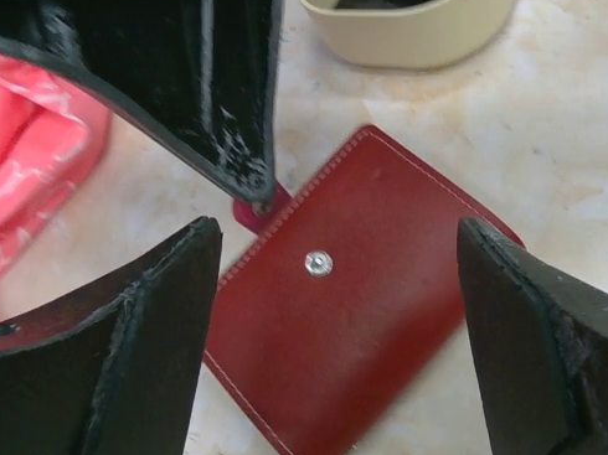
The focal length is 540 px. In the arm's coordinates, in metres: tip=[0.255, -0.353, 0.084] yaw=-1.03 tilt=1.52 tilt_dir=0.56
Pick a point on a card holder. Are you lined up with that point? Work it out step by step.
Card holder: pixel (336, 316)
Spot straight below the gripper: (393, 290)
Gap right in the image ≈ -0.019 m
Gap up in the image ≈ -0.007 m
Image right, in the arm's axes = (cos(yaw), sin(yaw)) = (cos(-1.03), sin(-1.03)) = (0.515, -0.857)
Image up, in the arm's axes = (-sin(yaw), cos(yaw)) = (0.857, 0.515)
Move = gap right × image right + gap up × image up = -0.019 × (0.515, -0.857) + (-0.007) × (0.857, 0.515) = (-0.016, 0.013) m
New position = tip + move = (0.255, -0.353) + (-0.016, 0.013) = (0.239, -0.340) m
Length of the move = √((-0.016)² + 0.013²) = 0.021 m
Lined up (within 0.02 m)? 0.021 ≥ 0.02, so no
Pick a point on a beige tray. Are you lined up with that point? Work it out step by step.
Beige tray: pixel (421, 37)
Spot straight below the gripper: (393, 290)
Gap right in the image ≈ 0.023 m
Gap up in the image ≈ 0.110 m
Image right, in the arm's axes = (cos(yaw), sin(yaw)) = (cos(-1.03), sin(-1.03)) = (0.515, -0.857)
Image up, in the arm's axes = (-sin(yaw), cos(yaw)) = (0.857, 0.515)
Move = gap right × image right + gap up × image up = 0.023 × (0.515, -0.857) + 0.110 × (0.857, 0.515) = (0.106, 0.037) m
New position = tip + move = (0.255, -0.353) + (0.106, 0.037) = (0.361, -0.316) m
Length of the move = √(0.106² + 0.037²) = 0.112 m
Lined up (within 0.02 m)? 0.112 ≥ 0.02, so no
